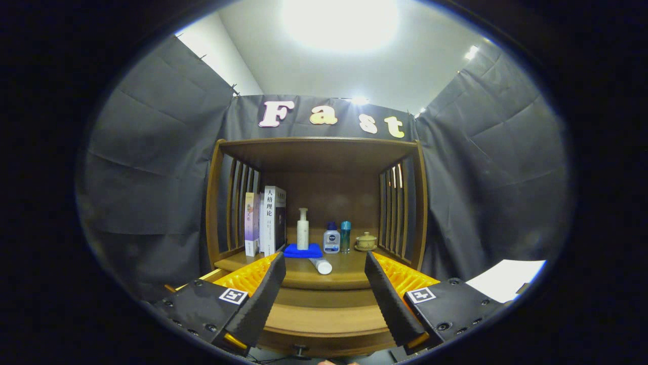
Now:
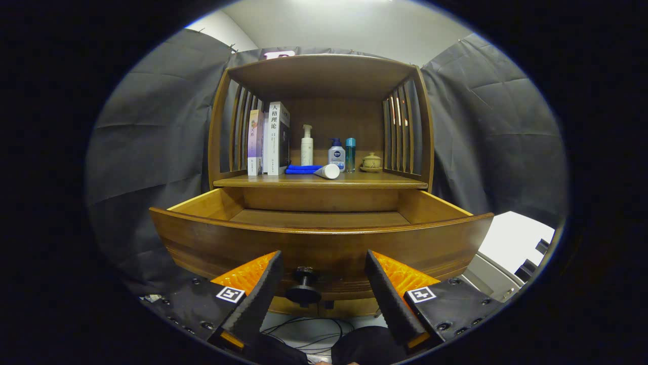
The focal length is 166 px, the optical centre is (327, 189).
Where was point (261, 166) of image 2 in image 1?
[259, 247]
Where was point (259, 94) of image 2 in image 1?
[256, 166]
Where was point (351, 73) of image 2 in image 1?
[348, 154]
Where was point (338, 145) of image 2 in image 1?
[334, 229]
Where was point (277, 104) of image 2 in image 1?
[272, 189]
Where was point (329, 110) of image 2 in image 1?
[326, 185]
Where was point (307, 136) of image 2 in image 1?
[302, 218]
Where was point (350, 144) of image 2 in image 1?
[345, 227]
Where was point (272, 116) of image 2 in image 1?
[267, 202]
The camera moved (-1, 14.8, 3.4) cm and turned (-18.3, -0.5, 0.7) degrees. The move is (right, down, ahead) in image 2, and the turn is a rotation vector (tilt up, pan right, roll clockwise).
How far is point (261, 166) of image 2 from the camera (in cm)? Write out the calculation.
Match in image 1: (259, 247)
Lens distortion: too large to triangulate
Depth by eye ~ 51.2 cm
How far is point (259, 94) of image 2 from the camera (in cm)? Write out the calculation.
Match in image 1: (256, 166)
Lens distortion: too large to triangulate
Depth by eye ~ 51.8 cm
